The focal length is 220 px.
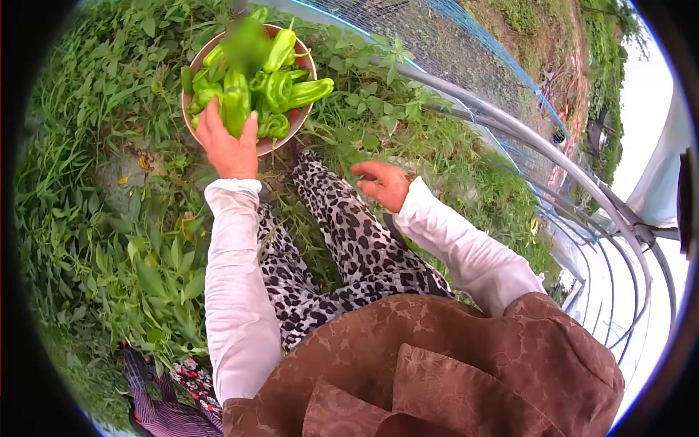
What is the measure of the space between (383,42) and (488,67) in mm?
1555

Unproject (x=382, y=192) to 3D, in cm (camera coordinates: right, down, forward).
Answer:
(4.4, -1.9, 35.5)

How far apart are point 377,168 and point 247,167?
0.672ft

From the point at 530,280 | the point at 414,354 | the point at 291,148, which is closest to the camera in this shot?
the point at 414,354

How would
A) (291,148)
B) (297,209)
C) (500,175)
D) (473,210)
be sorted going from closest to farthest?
1. (297,209)
2. (291,148)
3. (473,210)
4. (500,175)

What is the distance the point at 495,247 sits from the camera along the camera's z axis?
29.5 centimetres

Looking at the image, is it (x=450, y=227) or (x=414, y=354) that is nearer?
(x=414, y=354)

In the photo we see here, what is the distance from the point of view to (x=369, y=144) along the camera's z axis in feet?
2.061

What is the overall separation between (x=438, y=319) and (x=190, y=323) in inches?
15.15

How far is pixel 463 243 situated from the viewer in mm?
308

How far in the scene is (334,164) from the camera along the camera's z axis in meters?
0.818

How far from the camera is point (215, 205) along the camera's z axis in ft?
0.964

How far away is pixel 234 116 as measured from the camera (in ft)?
0.946

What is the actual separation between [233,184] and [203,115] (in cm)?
12.4

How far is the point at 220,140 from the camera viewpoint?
0.832 feet

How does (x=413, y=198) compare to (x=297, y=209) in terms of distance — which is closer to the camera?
(x=413, y=198)

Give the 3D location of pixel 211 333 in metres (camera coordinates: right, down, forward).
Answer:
(-0.174, 0.156, 0.197)

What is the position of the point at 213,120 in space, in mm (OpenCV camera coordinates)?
(-198, -117, 250)

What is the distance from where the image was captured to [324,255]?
0.745m

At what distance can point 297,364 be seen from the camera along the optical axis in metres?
0.194

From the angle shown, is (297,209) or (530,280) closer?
(530,280)

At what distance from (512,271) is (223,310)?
379 millimetres

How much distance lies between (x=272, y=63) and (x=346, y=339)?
461mm
